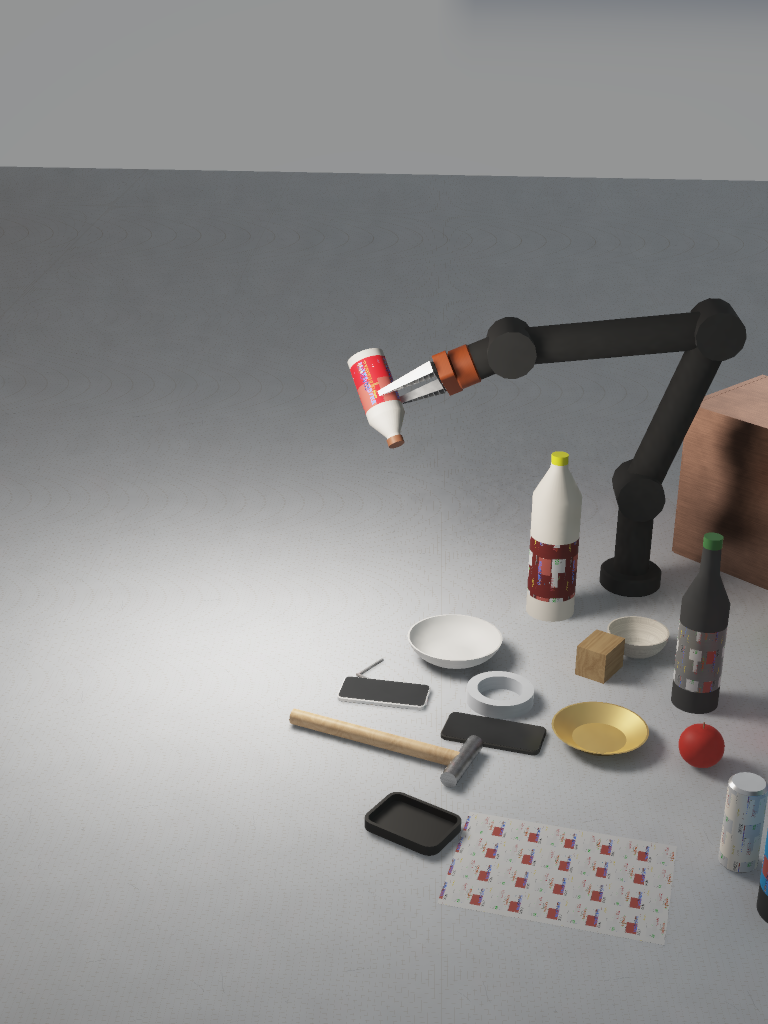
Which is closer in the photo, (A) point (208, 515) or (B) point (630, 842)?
(B) point (630, 842)

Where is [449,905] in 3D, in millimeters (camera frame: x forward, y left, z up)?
(1875, -86, -519)

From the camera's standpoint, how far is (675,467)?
3.282 metres

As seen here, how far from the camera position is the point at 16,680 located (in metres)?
2.384

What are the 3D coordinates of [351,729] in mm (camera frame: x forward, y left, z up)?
(2217, 51, -339)

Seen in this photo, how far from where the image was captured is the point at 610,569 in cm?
271.4

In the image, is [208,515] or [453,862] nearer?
[453,862]

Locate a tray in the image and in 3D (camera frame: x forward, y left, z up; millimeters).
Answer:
(413, 823), at (2032, -42, -445)

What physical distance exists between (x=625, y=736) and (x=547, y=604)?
0.395 meters

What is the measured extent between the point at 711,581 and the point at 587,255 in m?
3.067

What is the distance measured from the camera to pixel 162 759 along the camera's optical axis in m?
2.177

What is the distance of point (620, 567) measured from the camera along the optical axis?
8.845 ft

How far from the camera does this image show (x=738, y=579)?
9.055 ft

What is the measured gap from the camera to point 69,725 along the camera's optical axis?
2.260 meters

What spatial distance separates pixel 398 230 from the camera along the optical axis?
5442mm

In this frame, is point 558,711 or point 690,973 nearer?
point 690,973

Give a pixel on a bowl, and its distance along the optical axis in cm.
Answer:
(454, 640), 251.4 cm

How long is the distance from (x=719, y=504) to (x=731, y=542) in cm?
7.7

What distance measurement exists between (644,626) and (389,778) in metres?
0.628
